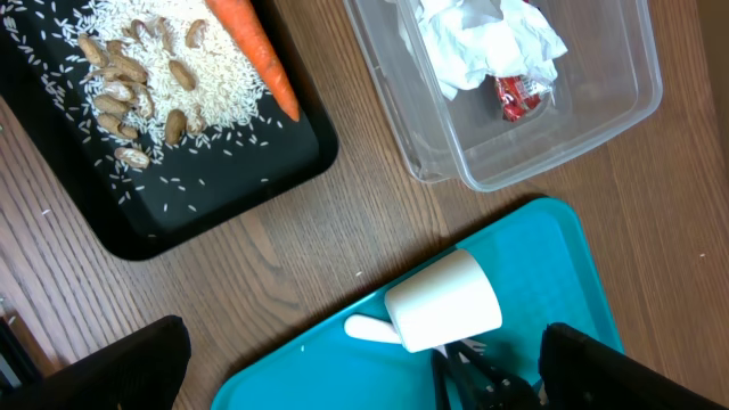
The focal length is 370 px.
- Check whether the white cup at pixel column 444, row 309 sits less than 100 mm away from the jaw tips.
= no
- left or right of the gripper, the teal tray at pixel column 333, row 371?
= left
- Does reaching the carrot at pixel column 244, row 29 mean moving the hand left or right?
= left
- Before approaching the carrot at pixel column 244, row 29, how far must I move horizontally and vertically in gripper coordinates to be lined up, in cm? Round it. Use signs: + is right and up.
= -9, 7
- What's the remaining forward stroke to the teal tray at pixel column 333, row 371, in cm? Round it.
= 18
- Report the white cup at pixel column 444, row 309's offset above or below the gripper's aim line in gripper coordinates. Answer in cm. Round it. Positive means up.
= -15
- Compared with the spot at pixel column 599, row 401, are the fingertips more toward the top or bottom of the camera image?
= top
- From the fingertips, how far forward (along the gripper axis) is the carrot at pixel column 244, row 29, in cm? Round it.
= 23
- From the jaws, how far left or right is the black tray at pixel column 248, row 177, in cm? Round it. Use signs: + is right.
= -10
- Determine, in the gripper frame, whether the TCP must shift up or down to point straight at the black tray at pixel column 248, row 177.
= down
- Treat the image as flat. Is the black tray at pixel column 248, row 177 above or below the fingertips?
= above
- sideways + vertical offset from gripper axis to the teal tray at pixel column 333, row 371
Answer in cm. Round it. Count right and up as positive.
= -3, -23
